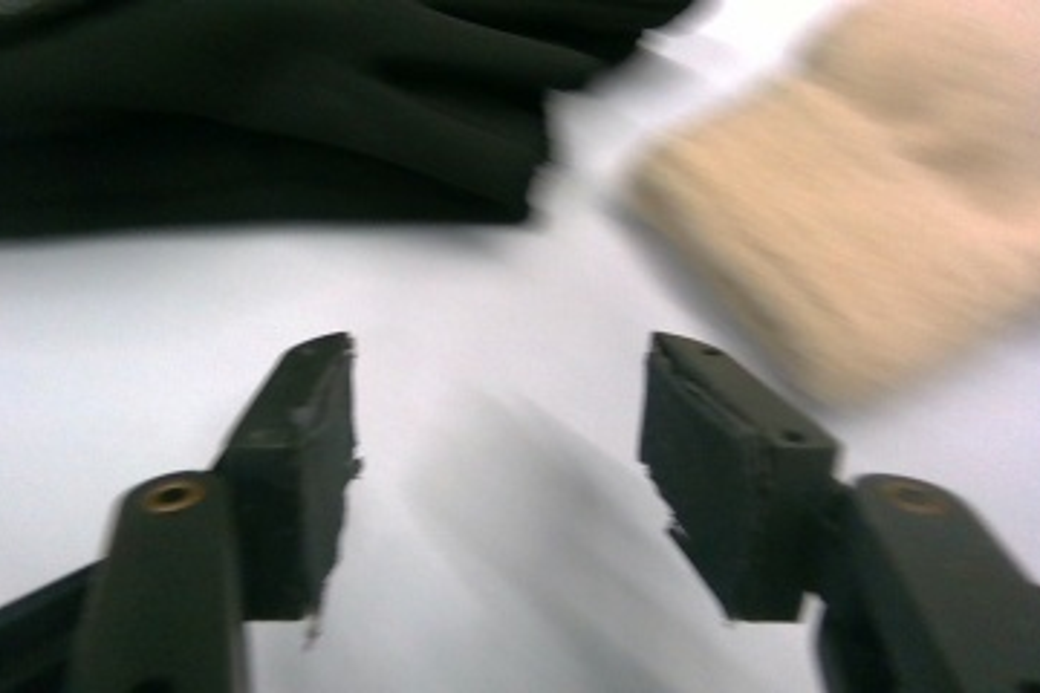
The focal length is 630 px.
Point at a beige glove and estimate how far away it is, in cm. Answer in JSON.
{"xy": [879, 243], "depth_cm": 12.8}
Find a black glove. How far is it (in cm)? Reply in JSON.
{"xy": [195, 119], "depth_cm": 14.1}
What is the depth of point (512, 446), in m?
0.132
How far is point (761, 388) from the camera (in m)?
0.081
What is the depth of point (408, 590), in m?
0.119
